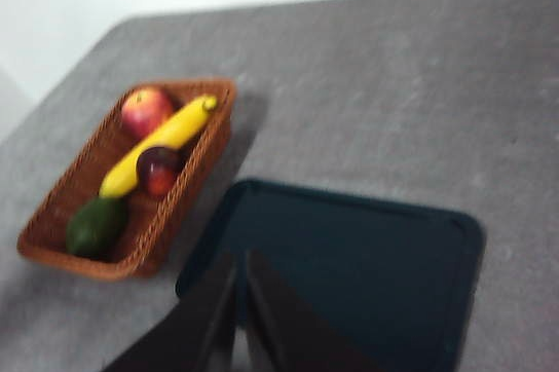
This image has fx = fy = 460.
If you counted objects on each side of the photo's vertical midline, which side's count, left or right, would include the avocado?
left
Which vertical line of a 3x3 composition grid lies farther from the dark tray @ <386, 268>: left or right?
left
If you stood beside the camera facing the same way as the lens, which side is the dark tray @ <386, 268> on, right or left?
right
